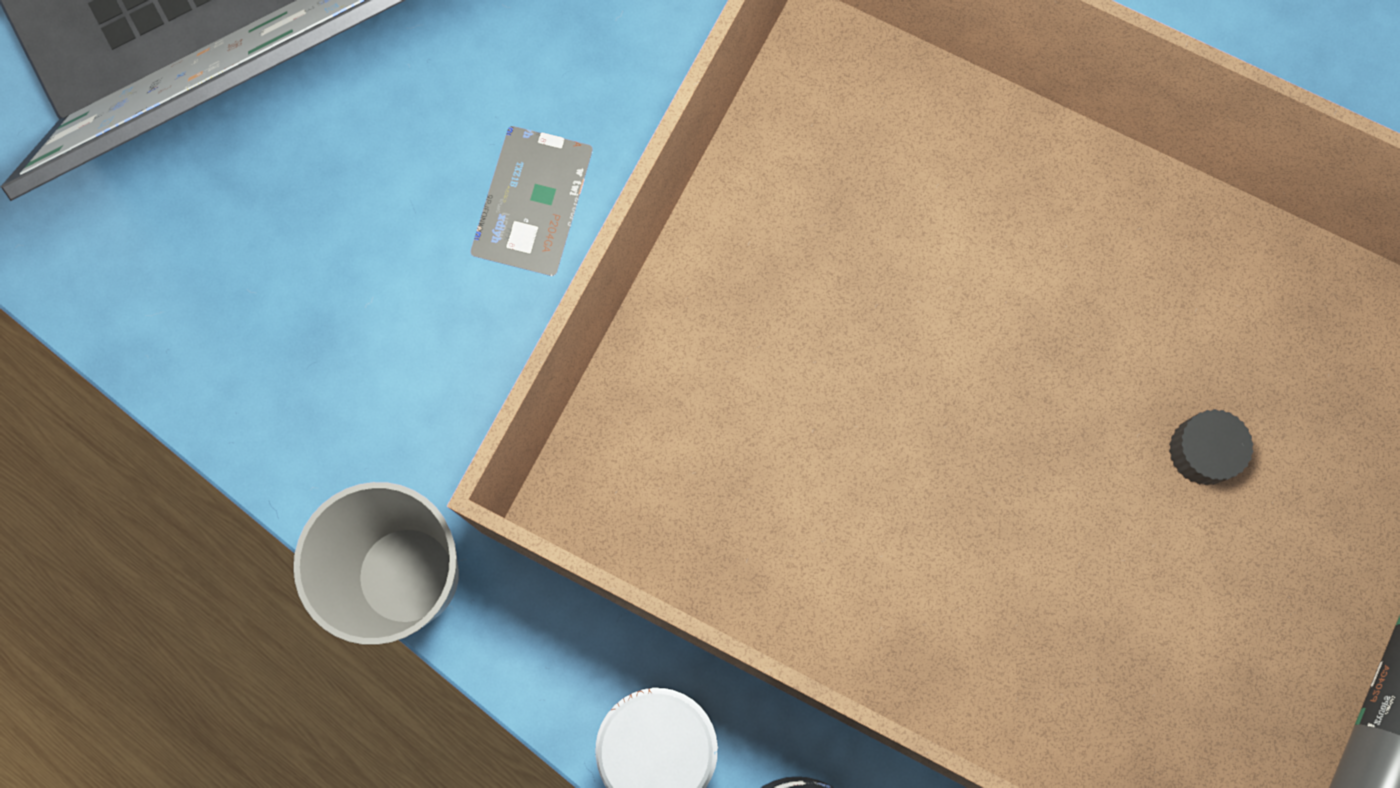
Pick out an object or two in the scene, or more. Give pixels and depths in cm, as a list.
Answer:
- cap (1211, 447): 81.2 cm
- jar (656, 742): 68.9 cm

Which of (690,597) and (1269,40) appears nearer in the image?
(690,597)

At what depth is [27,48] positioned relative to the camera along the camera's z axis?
2.872 ft

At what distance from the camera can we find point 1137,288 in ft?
2.81

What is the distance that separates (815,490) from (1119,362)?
0.20m

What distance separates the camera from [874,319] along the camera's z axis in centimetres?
85.1

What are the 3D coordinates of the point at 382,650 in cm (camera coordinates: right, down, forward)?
(-38.4, 31.1, 173.8)

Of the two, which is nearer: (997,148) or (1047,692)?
(1047,692)

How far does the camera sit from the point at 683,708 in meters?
0.69

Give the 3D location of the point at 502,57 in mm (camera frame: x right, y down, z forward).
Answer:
(-122, -208, 888)

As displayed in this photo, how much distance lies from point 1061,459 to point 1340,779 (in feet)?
0.73

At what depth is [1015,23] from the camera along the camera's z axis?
819mm

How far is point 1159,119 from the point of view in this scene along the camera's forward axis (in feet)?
2.75

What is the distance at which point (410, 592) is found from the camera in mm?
816

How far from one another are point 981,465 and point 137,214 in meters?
0.53

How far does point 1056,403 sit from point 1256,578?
0.15 meters

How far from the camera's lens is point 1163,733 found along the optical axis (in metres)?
0.80

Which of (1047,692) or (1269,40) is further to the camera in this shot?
(1269,40)
